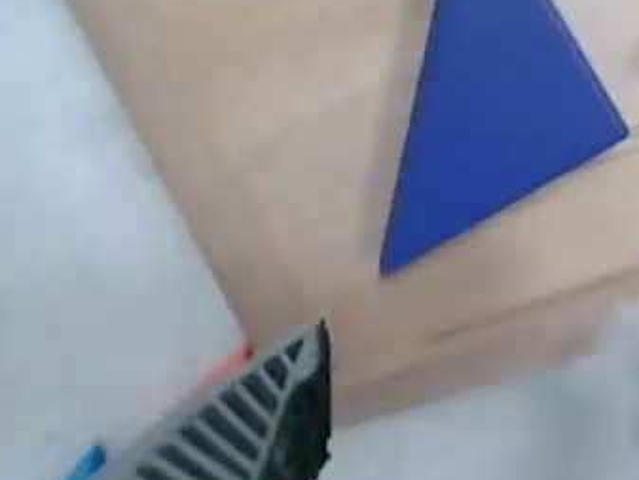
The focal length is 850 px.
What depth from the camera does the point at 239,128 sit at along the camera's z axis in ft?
0.487

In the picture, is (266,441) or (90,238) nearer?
(266,441)

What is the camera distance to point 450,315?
15.8cm

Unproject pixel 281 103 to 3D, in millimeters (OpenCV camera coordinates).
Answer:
(-6, -23, 146)

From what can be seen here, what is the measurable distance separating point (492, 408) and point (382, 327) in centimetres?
2.8

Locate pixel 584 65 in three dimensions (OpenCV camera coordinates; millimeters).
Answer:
(44, -29, 138)

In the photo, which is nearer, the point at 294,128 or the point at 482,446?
the point at 294,128

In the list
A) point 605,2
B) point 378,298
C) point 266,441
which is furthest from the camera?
point 378,298

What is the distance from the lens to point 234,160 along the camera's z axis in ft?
0.495

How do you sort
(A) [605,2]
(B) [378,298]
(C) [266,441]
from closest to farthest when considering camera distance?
1. (C) [266,441]
2. (A) [605,2]
3. (B) [378,298]

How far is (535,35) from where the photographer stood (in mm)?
137

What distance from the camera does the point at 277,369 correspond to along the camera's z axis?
11.6 cm

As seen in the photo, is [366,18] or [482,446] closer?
[366,18]

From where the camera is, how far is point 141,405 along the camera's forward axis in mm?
173

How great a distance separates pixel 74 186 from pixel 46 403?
0.154 feet

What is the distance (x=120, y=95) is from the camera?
0.148m

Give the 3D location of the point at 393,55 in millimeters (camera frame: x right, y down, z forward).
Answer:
(12, -31, 141)

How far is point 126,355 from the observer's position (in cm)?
16.9

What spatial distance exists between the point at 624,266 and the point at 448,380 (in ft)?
0.129

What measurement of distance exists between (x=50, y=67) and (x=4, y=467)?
85 millimetres

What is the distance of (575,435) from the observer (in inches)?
6.54

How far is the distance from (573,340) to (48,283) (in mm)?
98
